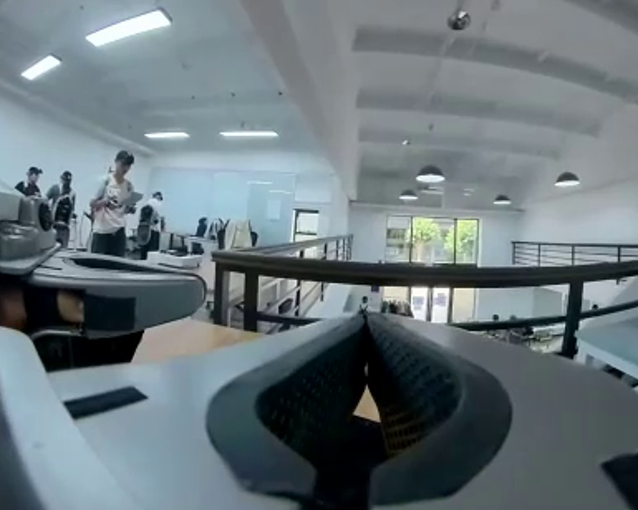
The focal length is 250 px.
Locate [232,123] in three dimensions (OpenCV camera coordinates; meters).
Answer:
(-2.175, -3.022, 5.422)

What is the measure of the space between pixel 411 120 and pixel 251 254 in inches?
191.77

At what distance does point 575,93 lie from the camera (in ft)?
7.55

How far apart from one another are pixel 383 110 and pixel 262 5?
3871 mm

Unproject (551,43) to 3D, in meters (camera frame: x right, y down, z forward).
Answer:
(3.059, -2.700, 1.657)

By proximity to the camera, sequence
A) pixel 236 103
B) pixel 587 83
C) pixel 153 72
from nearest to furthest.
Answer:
1. pixel 587 83
2. pixel 153 72
3. pixel 236 103

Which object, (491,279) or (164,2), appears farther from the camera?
(164,2)

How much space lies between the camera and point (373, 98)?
4008mm

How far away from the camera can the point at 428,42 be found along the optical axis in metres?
2.37

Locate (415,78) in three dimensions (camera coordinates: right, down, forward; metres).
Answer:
(1.514, -2.863, 3.216)

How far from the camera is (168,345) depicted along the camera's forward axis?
2.398 ft

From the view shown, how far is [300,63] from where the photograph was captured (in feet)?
4.38

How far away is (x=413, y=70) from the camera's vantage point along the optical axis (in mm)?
3011

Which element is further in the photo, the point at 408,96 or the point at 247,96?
the point at 247,96

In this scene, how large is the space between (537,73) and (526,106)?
4.408ft

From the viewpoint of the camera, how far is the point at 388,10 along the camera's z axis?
2001 mm

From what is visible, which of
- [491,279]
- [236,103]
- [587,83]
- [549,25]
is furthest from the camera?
[236,103]

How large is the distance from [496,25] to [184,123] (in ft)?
22.31

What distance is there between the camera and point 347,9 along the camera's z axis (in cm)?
206.8

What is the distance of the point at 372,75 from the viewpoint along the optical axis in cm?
336.6

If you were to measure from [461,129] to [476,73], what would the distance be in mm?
1835

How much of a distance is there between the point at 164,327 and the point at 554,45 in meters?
4.78
